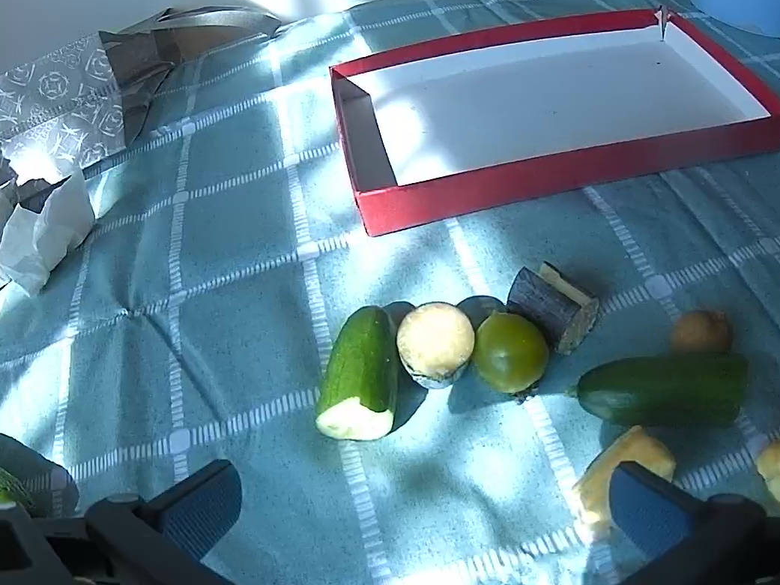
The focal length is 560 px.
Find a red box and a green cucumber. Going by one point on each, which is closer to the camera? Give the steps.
Red box: pixel (453, 125), depth ≈ 39.2 cm
Green cucumber: pixel (358, 396), depth ≈ 23.6 cm
Comparison: 23.6 < 39.2
Closer to the camera: green cucumber
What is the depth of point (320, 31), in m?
0.541
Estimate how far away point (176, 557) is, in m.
0.074
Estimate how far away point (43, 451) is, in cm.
27.6
